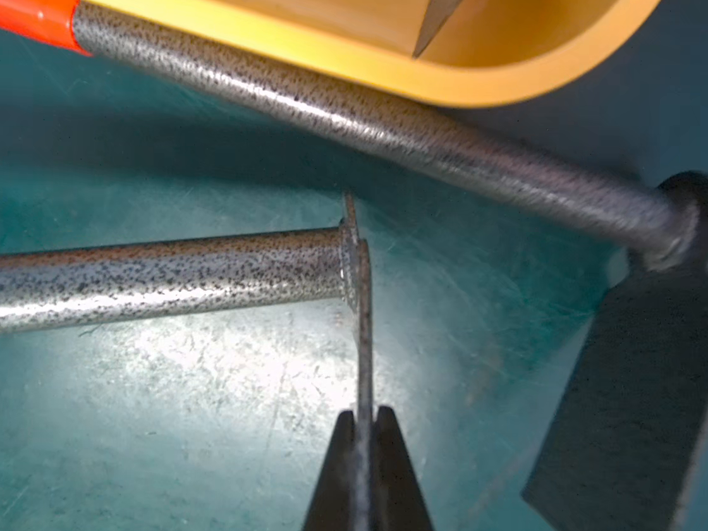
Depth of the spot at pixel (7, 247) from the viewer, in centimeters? It's 19.0 cm away.
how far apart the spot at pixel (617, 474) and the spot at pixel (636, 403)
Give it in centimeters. About 2.1 cm.
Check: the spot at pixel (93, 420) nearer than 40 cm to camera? Yes.
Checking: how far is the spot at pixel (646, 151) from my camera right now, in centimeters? I'd say 17.0 cm.
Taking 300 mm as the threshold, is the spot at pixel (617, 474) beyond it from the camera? No.
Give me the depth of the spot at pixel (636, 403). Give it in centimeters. Maybe 14.4 cm.
